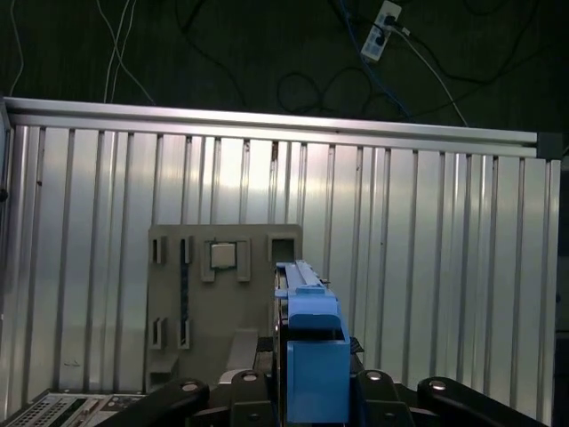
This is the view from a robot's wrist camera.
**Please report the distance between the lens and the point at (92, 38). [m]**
About 1.308 m.

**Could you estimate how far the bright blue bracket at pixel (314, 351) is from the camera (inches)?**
About 4.6 in.

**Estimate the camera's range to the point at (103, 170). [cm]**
About 48.2 cm.

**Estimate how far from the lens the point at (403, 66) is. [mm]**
About 1360 mm.

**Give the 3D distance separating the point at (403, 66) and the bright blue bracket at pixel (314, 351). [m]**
About 1.469 m.

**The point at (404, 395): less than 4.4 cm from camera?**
No.

